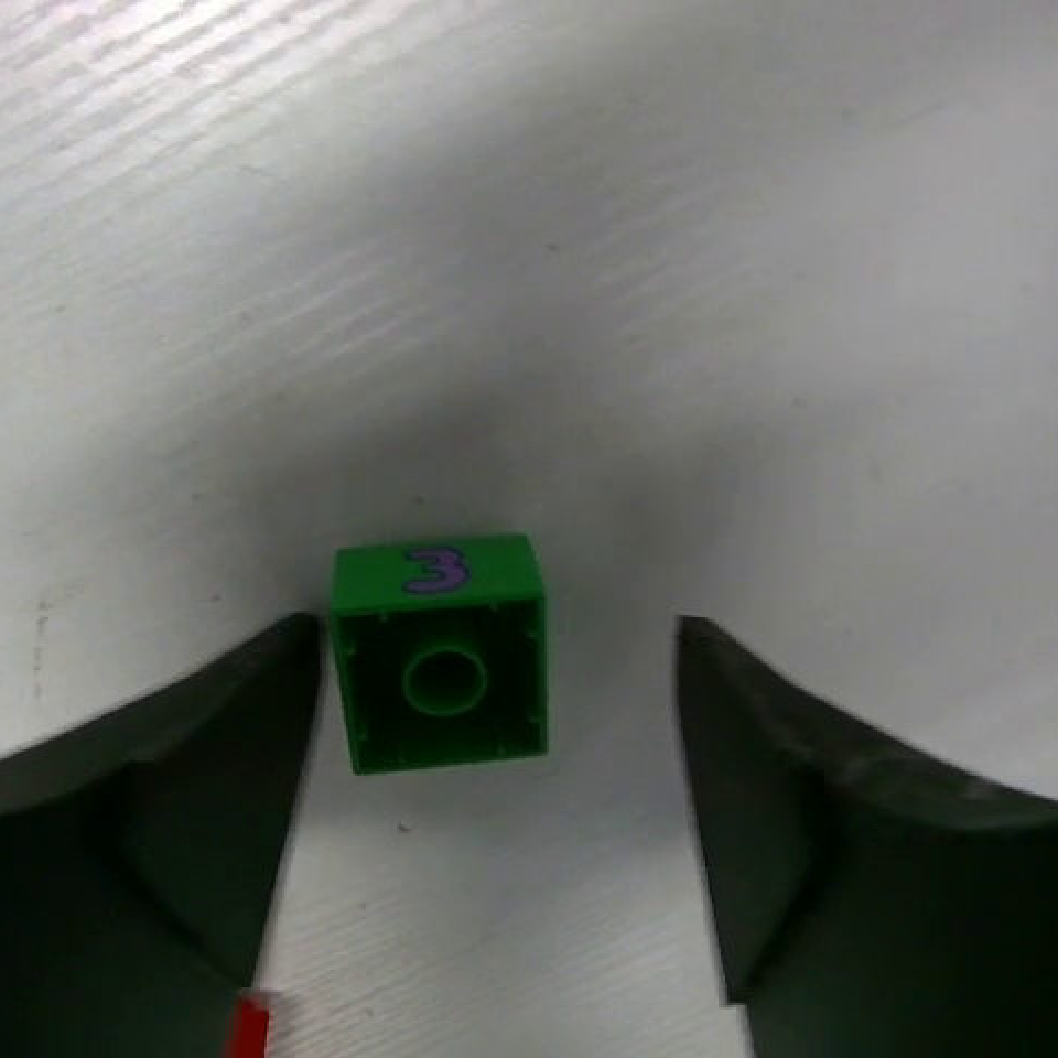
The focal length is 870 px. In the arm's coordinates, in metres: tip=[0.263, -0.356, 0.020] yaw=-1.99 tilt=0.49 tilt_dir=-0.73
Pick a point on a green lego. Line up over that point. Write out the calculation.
Green lego: pixel (437, 622)
Going straight down, the gripper lands at: (494, 634)
Offset right in the picture: about -0.010 m
Offset up in the picture: about 0.010 m
Picture right, in the arm's axes = (cos(yaw), sin(yaw)) = (cos(-1.99), sin(-1.99)) = (-0.407, -0.913)
Picture up, in the arm's axes = (-sin(yaw), cos(yaw)) = (0.913, -0.407)
Move = offset right * picture right + offset up * picture up = -0.010 * (-0.407, -0.913) + 0.010 * (0.913, -0.407) = (0.013, 0.005) m
Goal = tip + move = (0.263, -0.356) + (0.013, 0.005) = (0.276, -0.351) m
Distance to move = sqrt(0.013^2 + 0.005^2) = 0.014 m
Lined up before moving (within 0.02 m)? 0.014 < 0.02, so yes
